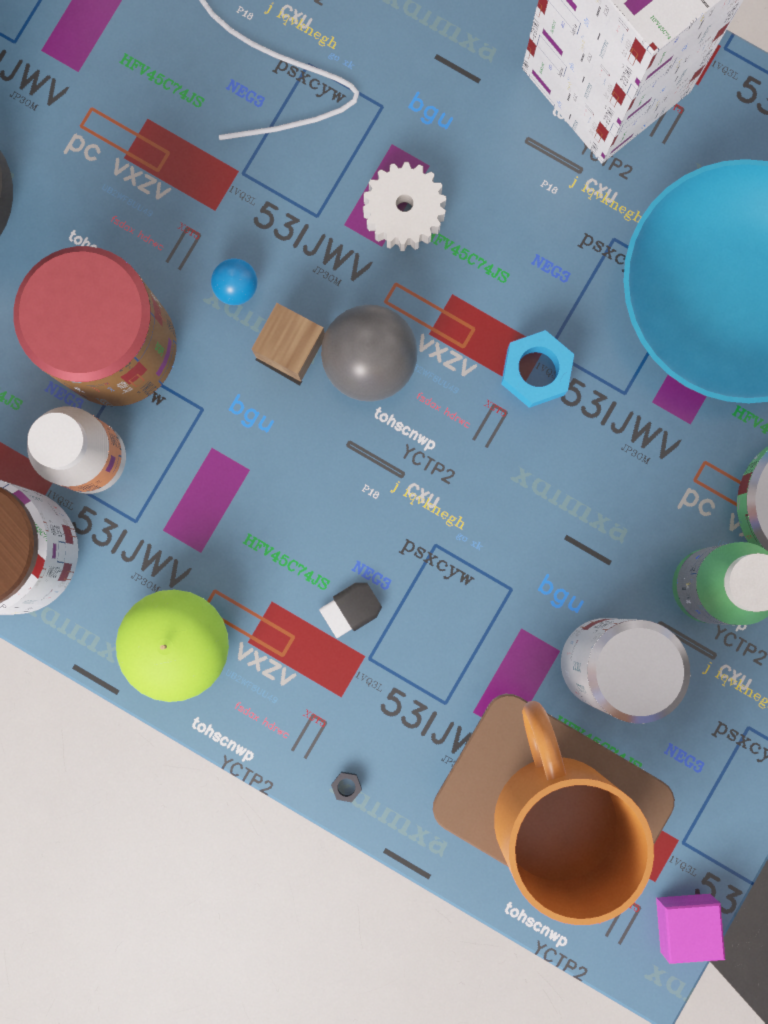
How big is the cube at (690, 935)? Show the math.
Actual size ≈ 3.7 cm
Opposite edges: (687, 895), (693, 961)
Size in the image = sqrt((693 - 687)^2 + (961 - 895)^2) = 66 px
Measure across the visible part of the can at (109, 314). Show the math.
Actual size ≈ 7.1 cm
Opposite edges: (44, 371), (145, 284)
Size in the image = sqrt((145 - 44)^2 + (371 - 284)^2) = 133 px
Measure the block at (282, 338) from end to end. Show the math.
Actual size ≈ 3.4 cm
Opposite edges: (263, 328), (314, 356)
Size in the image = sqrt((314 - 263)^2 + (356 - 328)^2) = 58 px
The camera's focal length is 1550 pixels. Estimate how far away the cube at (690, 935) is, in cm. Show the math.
Distance = focal length * actual size / size in the image = 1550 * 3.7 / 66 = 86.9 cm
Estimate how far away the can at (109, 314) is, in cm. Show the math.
Distance = focal length * actual size / size in the image = 1550 * 7.1 / 133 = 82.7 cm
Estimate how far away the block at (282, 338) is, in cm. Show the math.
Distance = focal length * actual size / size in the image = 1550 * 3.4 / 58 = 90.9 cm
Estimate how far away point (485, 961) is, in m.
1.758
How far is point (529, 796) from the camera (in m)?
0.753
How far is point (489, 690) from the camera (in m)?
0.925
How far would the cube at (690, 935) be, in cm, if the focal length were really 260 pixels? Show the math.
Distance = focal length * actual size / size in the image = 260 * 3.7 / 66 = 14.6 cm
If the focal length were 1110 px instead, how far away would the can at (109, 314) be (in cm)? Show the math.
Distance = focal length * actual size / size in the image = 1110 * 7.1 / 133 = 59.3 cm
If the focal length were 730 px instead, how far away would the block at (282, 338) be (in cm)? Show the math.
Distance = focal length * actual size / size in the image = 730 * 3.4 / 58 = 42.8 cm
